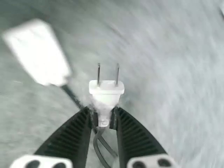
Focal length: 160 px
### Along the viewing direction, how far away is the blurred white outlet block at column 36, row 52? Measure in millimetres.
~145mm

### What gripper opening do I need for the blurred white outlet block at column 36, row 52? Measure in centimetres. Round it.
~4cm

